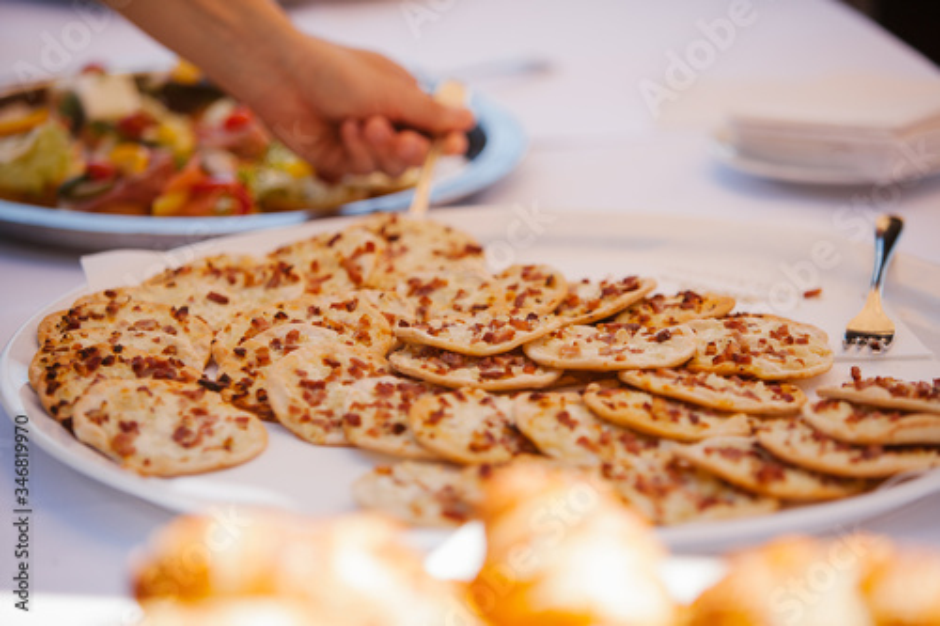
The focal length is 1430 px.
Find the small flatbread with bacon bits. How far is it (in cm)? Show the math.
Position in the image: (166, 427)
Edge pixels: (74, 414), (266, 442)
Size in the image = sqrt((266 - 74)**2 + (442 - 414)**2) = 194 px
Real size ~ 9.3 cm
Distance = focal length * real size / size in the image = 1430 * 9.3 / 194 = 68.6 cm
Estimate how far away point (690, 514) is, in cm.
62.2
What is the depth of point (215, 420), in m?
0.694
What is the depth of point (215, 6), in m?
1.024
